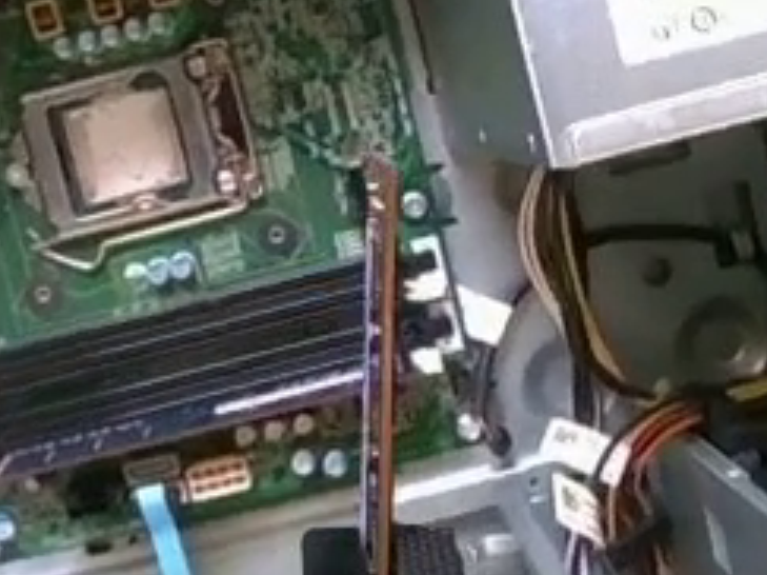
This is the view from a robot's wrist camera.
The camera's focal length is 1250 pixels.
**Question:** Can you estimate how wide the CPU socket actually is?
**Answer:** ~6.6 centimeters

